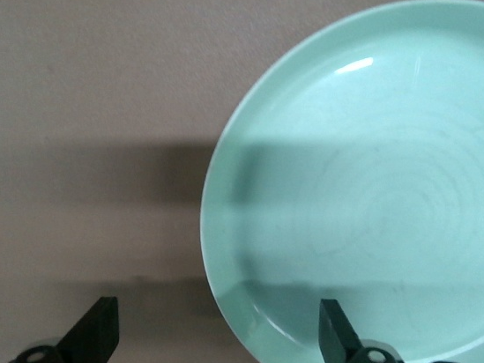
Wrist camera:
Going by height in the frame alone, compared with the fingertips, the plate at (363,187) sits higher.
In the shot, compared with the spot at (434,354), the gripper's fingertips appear higher.
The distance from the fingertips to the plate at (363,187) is 8.8 centimeters.
